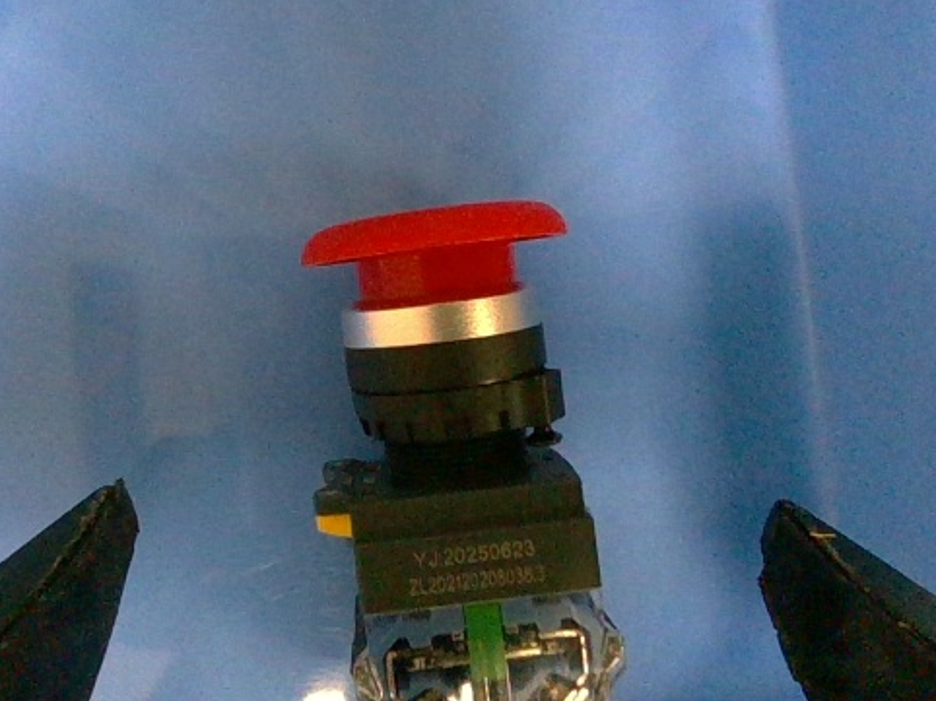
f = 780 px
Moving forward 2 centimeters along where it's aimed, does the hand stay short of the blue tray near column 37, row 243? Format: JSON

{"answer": true}

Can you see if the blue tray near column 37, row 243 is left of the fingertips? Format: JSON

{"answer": true}

